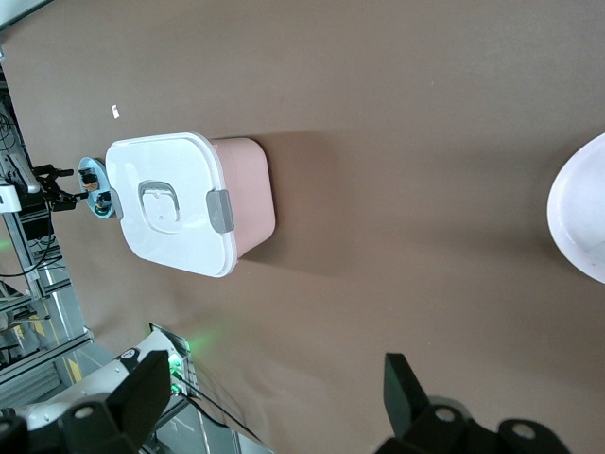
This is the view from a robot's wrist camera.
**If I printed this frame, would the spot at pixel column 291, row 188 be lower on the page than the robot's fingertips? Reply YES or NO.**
NO.

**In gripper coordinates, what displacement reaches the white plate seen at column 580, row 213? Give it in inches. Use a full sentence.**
The fingertips will meet the white plate seen at column 580, row 213 after a gripper-frame move of 12.8 in right, 1.9 in up and 9.8 in forward.

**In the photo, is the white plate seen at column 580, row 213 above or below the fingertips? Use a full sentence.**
The white plate seen at column 580, row 213 appears above the fingertips in the photo.

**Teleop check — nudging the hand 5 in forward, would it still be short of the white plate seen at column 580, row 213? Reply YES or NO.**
YES.

